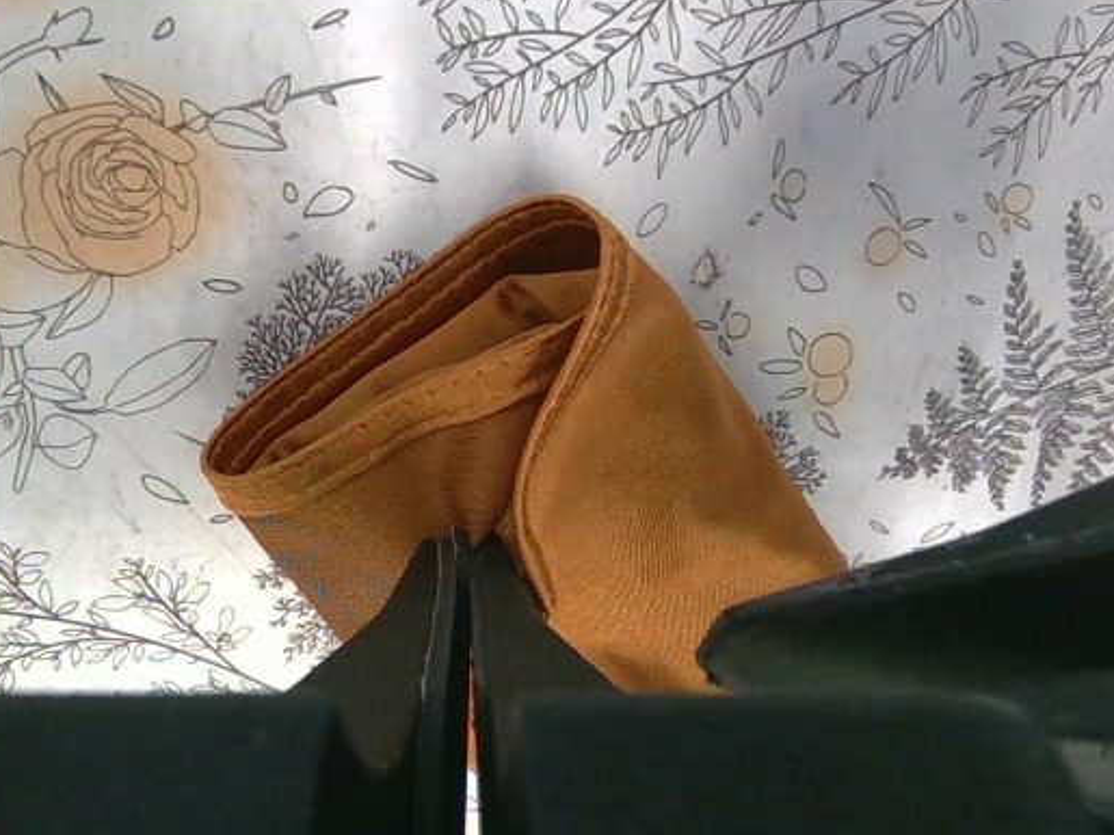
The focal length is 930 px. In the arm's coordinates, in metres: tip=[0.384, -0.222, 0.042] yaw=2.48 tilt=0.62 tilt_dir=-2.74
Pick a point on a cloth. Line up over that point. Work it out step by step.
Cloth: pixel (522, 409)
Spot straight below the gripper: (416, 482)
Gap right in the image: about 0.008 m
Gap up in the image: about 0.024 m
Image right, in the arm's axes = (cos(yaw), sin(yaw)) = (cos(2.48), sin(2.48)) = (-0.789, 0.614)
Image up, in the arm's axes = (-sin(yaw), cos(yaw)) = (-0.614, -0.789)
Move = gap right * image right + gap up * image up = 0.008 * (-0.789, 0.614) + 0.024 * (-0.614, -0.789) = (-0.021, -0.014) m
Goal = tip + move = (0.384, -0.222) + (-0.021, -0.014) = (0.363, -0.236) m
Distance to move = sqrt((-0.021)^2 + (-0.014)^2) = 0.025 m
Lined up before the move (within 0.02 m)? 0.025 >= 0.02, so no
